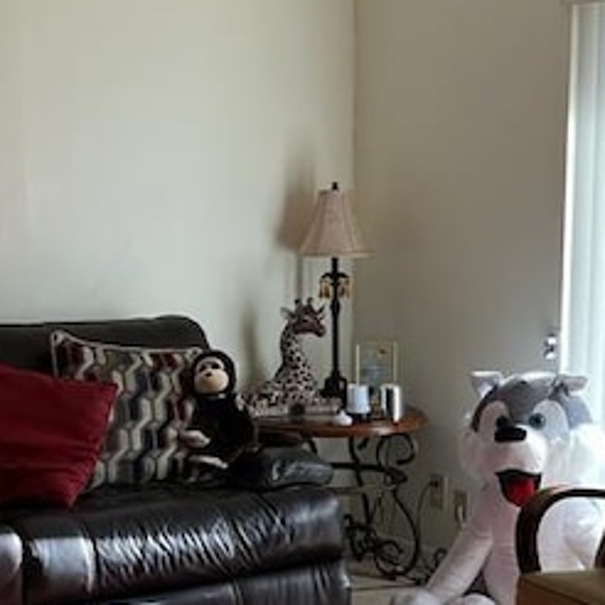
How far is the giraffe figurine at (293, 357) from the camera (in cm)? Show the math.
Opposite edges: (314, 303), (276, 411)
True span ≈ 39.6 cm
Span in the image = √((314 - 276)² + (411 - 303)²) = 114 px
Focal length ≈ 1610 px
Depth = focal length · true span / span in the image = 1610 · 39.6 / 114 = 559.3 cm
